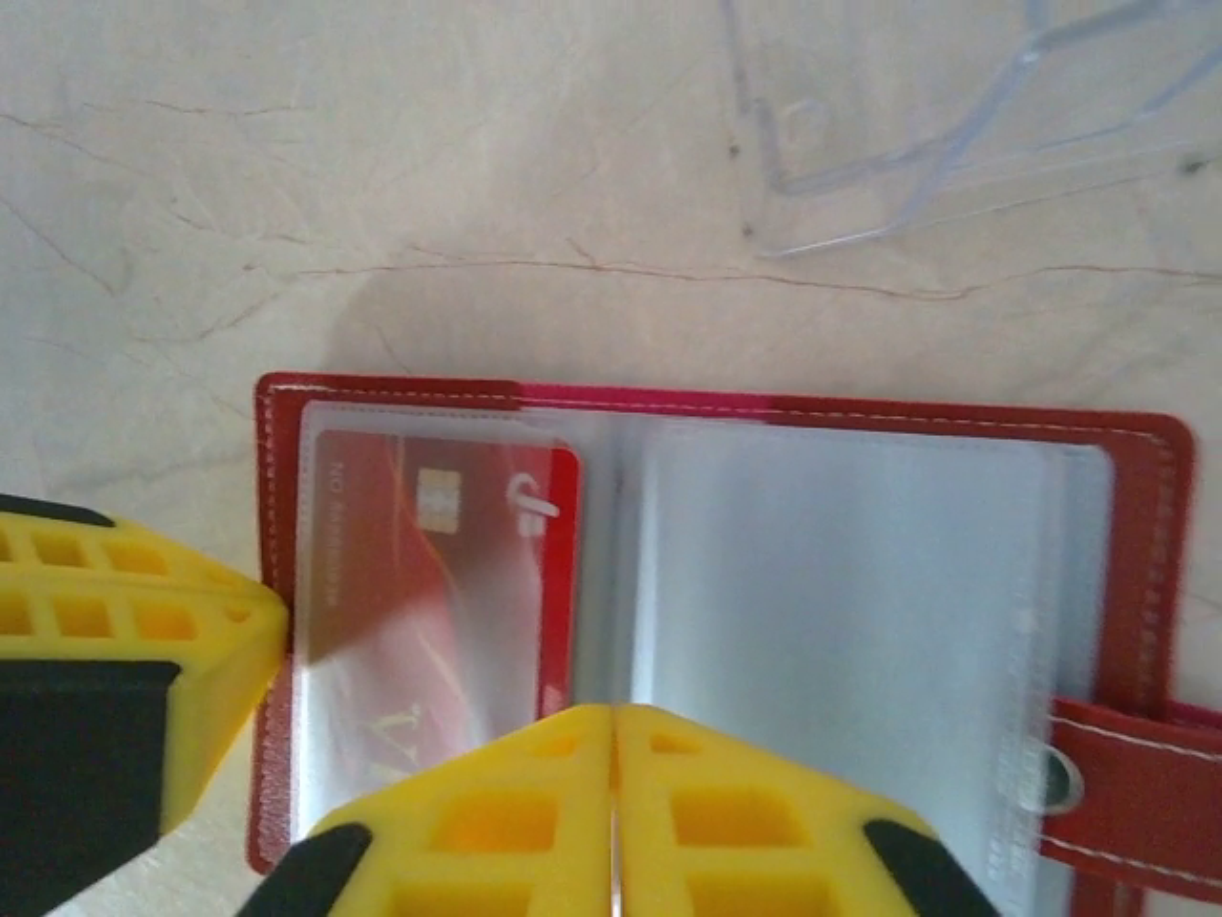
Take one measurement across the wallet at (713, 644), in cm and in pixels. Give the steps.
Physical size ≈ 14.7 cm
Endpoints: (292, 623), (1169, 667)
Size in the image = sqrt((1169 - 292)^2 + (667 - 623)^2) = 878 px
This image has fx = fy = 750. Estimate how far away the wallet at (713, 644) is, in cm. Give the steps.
Distance = focal length * physical size / size in the image = 750 * 14.7 / 878 = 12.6 cm
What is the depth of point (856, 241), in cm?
11.9
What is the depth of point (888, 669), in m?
0.12
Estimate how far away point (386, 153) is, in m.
0.14
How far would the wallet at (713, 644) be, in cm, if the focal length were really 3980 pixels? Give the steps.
Distance = focal length * physical size / size in the image = 3980 * 14.7 / 878 = 66.6 cm
